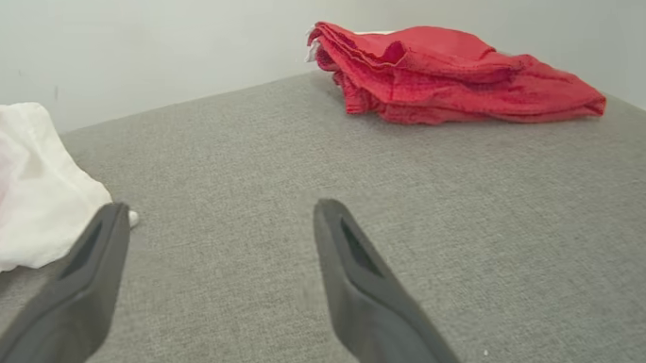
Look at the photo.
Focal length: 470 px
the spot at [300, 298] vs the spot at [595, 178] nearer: the spot at [300, 298]
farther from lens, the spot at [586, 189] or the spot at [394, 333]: the spot at [586, 189]
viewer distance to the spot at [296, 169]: 0.31 meters
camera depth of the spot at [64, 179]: 0.26 meters
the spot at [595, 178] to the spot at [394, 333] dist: 0.25 meters
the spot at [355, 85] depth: 0.36 meters
